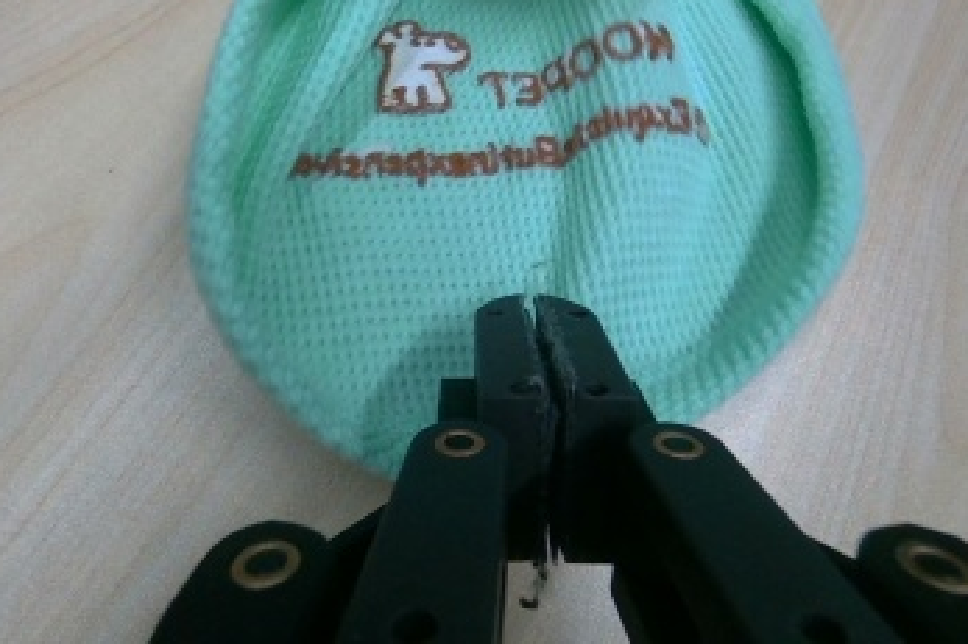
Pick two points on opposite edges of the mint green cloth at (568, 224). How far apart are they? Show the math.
True size ~ 13.1 cm
Edge pixels: (191, 224), (855, 224)
Size in the image = 855 - 191 = 664 px
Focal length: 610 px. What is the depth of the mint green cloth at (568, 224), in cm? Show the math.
Distance = focal length * true size / size in the image = 610 * 13.1 / 664 = 12.0 cm
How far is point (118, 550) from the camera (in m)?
0.10
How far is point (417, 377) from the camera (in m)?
0.10
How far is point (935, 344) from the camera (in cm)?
12.9
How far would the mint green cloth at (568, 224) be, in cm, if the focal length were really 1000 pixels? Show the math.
Distance = focal length * true size / size in the image = 1000 * 13.1 / 664 = 19.7 cm
